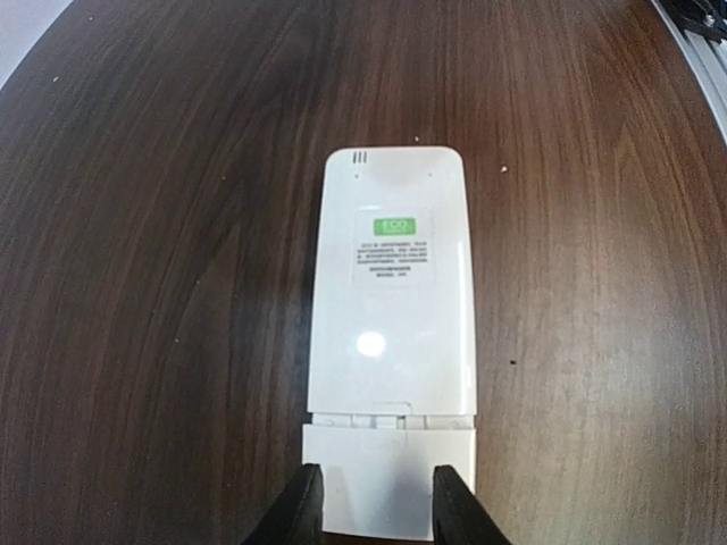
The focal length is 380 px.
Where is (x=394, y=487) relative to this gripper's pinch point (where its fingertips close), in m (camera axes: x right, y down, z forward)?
(0.005, 0.010, 0.013)

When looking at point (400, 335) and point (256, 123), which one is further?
point (256, 123)

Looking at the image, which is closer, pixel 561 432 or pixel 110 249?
pixel 561 432

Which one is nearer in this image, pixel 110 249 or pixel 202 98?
pixel 110 249

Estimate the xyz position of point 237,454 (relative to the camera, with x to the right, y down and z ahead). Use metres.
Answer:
(-0.051, 0.065, 0.130)

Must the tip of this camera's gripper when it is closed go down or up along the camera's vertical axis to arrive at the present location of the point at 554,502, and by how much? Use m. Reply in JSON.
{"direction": "down", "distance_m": 0.027}

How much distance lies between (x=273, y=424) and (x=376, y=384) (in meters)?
0.046

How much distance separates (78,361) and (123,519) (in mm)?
78

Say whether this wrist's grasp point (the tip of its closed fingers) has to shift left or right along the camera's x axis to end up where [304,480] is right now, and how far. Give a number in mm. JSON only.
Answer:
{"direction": "left", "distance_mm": 17}

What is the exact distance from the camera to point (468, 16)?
20.1cm

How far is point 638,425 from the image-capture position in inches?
4.69

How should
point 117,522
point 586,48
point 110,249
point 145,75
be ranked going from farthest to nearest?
point 145,75 → point 586,48 → point 110,249 → point 117,522

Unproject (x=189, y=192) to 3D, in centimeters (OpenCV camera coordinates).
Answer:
(-9.1, -4.5, 17.1)

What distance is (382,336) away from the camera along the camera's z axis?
123 mm

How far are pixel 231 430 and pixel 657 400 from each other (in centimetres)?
17.0

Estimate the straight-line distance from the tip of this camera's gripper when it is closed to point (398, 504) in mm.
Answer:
20

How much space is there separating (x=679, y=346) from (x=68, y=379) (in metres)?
0.283

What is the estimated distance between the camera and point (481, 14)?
20.2cm

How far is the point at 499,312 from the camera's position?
139 mm

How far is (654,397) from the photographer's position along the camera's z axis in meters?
0.121

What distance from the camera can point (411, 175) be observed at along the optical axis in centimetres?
14.0

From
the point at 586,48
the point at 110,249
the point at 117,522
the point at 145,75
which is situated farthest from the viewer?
the point at 145,75

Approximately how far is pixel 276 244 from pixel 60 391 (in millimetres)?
137

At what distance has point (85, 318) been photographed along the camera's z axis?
0.154 m

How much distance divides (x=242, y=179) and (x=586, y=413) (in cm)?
17.9

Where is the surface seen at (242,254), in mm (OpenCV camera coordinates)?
(-56, -12, 156)

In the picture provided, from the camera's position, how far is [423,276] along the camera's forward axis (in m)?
0.128
